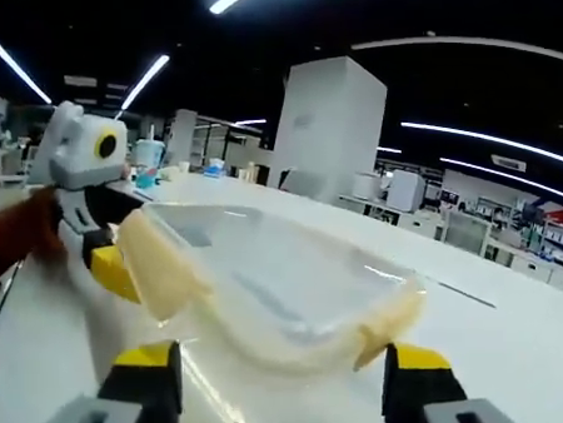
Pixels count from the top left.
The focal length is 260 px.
The spot at pixel (98, 139) has a depth from the camera of 19.0 centimeters.
Checking the spot at pixel (293, 371) against the spot at pixel (213, 207), the farther from the camera turns out to be the spot at pixel (213, 207).
In the real scene, the spot at pixel (264, 333) and the spot at pixel (293, 371) are separated by 1.6 centimeters, point to point.
Of the two, the spot at pixel (345, 69) and the spot at pixel (76, 319), the farther is the spot at pixel (345, 69).
The distance between the lens and the spot at pixel (264, 333) is 7.9 centimeters.
The distance from the camera to the spot at pixel (320, 144) is 324.5 centimeters.
The spot at pixel (320, 144) and the spot at pixel (76, 319) are 330.5 centimeters apart.
The 3D distance between the spot at pixel (213, 207) and the spot at pixel (98, 139) comes to 13.1 centimeters.
